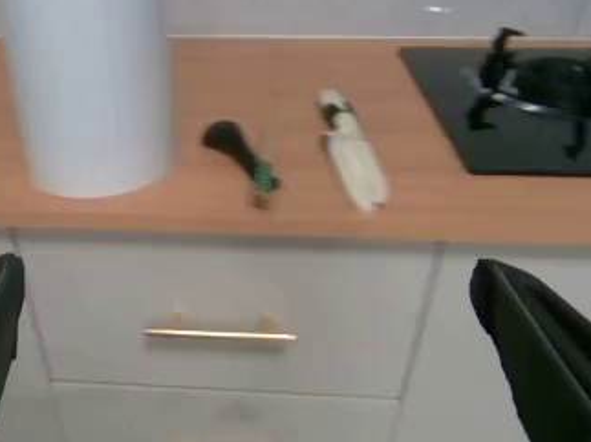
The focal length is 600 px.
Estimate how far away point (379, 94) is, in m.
0.734
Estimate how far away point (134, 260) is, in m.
0.562
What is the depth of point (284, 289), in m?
0.571
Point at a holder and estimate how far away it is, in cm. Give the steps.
Location: (83, 72)
Endpoints: (13, 83), (169, 70)
Span in the image = sqrt((169 - 13)^2 + (83 - 70)^2) = 157 px
True span ≈ 13.0 cm
Distance from the camera = focal length * true span / span in the image = 600 * 13.0 / 157 = 49.7 cm
